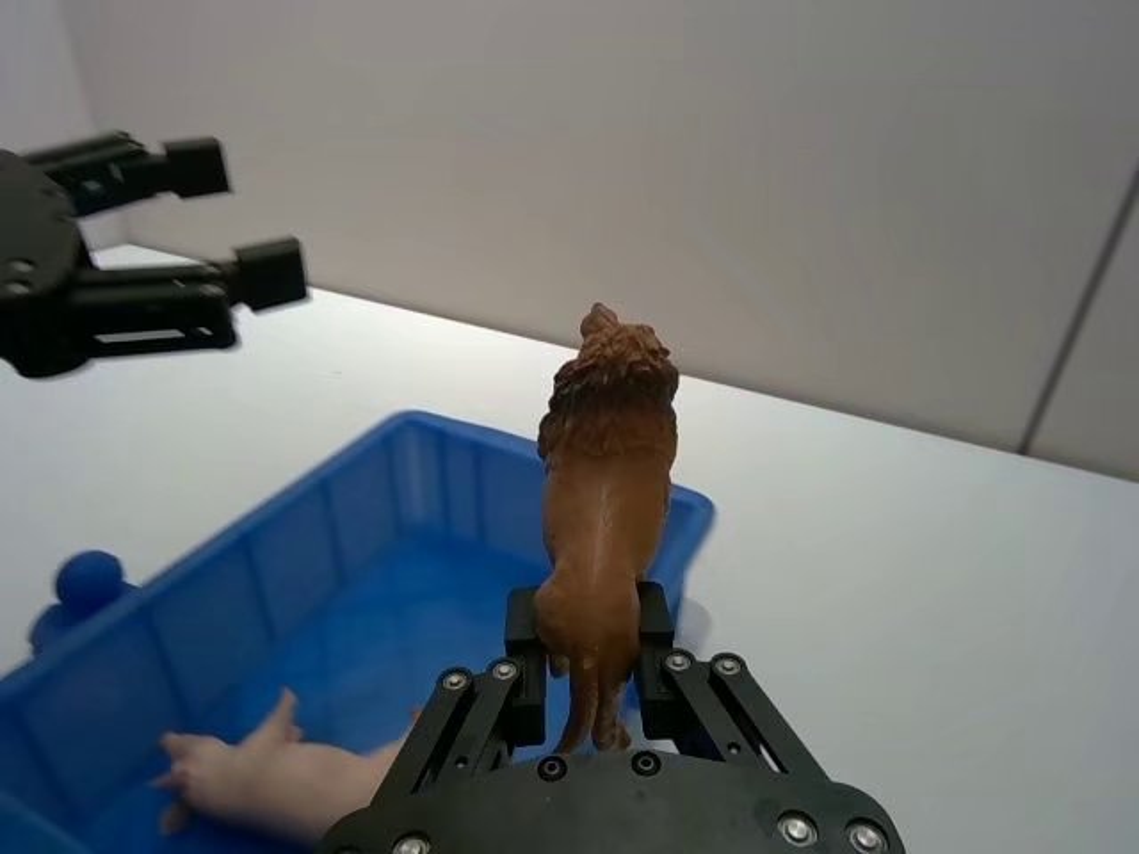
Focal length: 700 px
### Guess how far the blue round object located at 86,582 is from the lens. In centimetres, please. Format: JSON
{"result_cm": 30.7}

